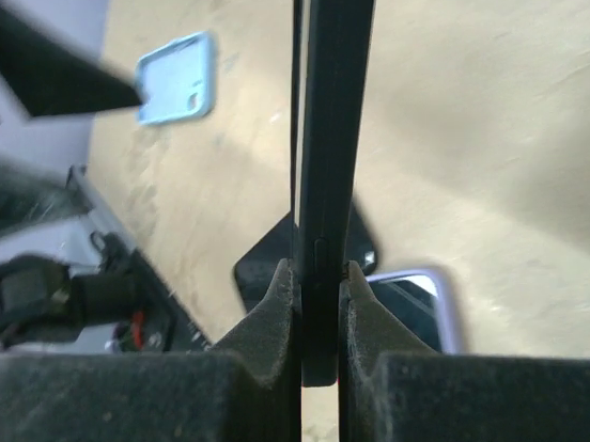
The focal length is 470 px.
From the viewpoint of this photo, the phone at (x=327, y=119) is 9 centimetres away.
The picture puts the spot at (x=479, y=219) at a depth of 24 centimetres.
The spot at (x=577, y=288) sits 20 centimetres from the camera.
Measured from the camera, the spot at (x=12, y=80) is 26 centimetres away.
